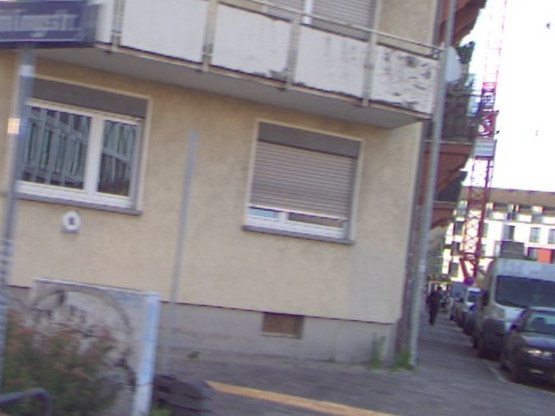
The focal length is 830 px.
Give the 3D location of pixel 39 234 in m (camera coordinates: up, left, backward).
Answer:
(-0.33, 3.29, -11.15)

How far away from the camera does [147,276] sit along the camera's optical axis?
40.0ft

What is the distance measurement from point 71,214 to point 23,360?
607 centimetres

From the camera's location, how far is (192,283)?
12.6 meters

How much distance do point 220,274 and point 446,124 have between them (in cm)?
740

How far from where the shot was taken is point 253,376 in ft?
35.8

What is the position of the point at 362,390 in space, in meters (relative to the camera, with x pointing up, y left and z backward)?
(-2.32, -1.08, -11.34)

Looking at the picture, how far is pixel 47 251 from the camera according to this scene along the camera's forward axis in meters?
11.3

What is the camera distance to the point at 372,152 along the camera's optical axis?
1445cm

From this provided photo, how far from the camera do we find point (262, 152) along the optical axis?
13370mm

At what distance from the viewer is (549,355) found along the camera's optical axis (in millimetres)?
15632

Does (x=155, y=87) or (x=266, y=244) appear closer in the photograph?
(x=155, y=87)

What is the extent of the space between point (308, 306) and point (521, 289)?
33.6ft

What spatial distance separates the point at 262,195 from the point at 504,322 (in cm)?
951

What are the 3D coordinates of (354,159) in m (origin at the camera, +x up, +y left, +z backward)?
(0.75, -1.19, -14.33)

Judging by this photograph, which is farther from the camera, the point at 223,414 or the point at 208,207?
the point at 208,207

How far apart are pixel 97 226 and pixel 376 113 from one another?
15.1 feet

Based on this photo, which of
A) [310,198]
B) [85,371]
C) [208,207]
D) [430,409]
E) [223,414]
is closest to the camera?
[85,371]

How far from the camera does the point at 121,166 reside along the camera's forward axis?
15106 millimetres

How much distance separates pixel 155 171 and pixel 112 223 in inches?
40.0

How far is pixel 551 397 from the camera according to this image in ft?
48.1

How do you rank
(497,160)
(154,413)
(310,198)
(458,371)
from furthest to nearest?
(497,160), (458,371), (310,198), (154,413)

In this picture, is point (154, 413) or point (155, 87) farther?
point (155, 87)
